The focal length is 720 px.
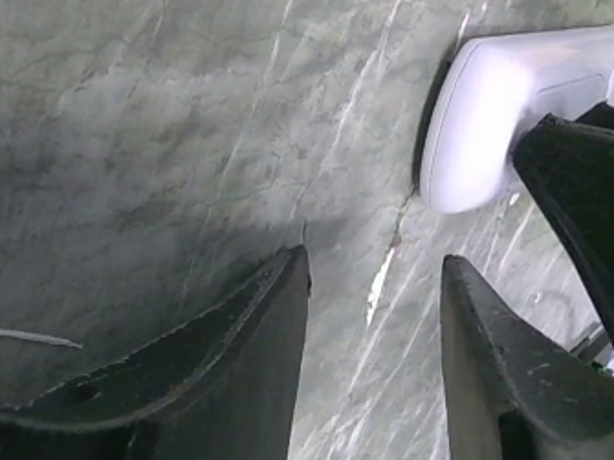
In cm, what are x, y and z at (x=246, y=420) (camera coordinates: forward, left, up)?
(9.9, 0.8, -2.5)

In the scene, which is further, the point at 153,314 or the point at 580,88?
the point at 580,88

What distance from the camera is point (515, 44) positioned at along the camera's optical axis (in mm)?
176

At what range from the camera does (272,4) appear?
117 mm

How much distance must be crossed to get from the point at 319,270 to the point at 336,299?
15 millimetres

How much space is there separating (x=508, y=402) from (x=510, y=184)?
12.9 cm

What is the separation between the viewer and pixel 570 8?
22.4 centimetres

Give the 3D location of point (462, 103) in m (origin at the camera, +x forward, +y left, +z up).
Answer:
(0.168, -0.038, 0.030)

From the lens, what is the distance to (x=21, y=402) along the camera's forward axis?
112 millimetres

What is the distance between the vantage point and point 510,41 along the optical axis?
6.99 inches

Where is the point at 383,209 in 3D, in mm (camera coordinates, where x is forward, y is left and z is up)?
(178, -19, 5)

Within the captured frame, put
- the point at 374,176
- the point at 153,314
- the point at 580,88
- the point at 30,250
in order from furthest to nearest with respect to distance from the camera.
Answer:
the point at 580,88
the point at 374,176
the point at 153,314
the point at 30,250

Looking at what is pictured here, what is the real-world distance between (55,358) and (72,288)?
12 millimetres

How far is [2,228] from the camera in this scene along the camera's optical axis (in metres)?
0.097

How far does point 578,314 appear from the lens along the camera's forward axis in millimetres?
453

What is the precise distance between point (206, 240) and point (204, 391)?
51 millimetres

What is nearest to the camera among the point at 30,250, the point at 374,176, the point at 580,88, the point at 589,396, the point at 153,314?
the point at 589,396

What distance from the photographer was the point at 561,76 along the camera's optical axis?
0.186 meters

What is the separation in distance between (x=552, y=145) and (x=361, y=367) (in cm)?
8.5

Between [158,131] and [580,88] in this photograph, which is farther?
[580,88]

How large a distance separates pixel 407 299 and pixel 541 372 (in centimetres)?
13.0

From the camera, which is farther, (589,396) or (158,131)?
(158,131)

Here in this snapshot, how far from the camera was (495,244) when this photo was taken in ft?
0.850
